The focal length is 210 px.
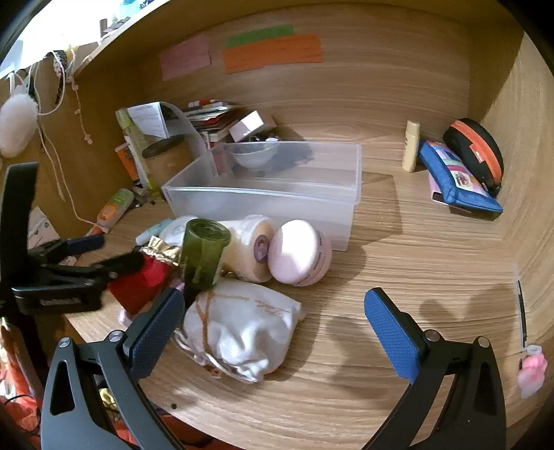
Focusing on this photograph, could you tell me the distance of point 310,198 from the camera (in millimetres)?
201

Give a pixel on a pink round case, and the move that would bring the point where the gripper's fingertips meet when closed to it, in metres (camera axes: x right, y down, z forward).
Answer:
(298, 253), offset (0.021, -0.017, 0.057)

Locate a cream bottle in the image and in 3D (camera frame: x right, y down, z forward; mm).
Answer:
[412, 145], at (256, -157, 312)

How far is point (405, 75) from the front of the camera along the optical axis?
0.873 ft

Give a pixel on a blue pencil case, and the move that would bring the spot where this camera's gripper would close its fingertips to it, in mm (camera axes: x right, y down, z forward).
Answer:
[454,177], offset (260, -115, 92)

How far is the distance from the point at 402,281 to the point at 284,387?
0.157 meters

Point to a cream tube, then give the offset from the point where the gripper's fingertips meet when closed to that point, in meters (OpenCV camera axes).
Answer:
(248, 251), offset (-0.023, -0.019, 0.057)

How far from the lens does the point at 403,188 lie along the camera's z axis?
1.036 feet

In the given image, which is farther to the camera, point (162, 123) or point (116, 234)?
point (116, 234)

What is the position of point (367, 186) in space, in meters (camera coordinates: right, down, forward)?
(0.159, -0.075, 0.332)

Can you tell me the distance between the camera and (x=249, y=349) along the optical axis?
0.133 m

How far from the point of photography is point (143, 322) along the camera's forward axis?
0.232ft

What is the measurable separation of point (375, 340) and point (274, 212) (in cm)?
16.8

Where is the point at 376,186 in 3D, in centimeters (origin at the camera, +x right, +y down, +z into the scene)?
(17.6, -7.5, 32.9)

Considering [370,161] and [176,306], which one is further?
[370,161]

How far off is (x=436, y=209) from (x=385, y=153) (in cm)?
18.3

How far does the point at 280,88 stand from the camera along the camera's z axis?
36.6 centimetres

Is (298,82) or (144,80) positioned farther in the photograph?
(144,80)

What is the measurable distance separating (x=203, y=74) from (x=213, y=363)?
52.6cm

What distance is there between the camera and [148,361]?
0.061m

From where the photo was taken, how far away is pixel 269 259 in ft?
0.679

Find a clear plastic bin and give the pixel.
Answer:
[270,194]

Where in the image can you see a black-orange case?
[476,152]
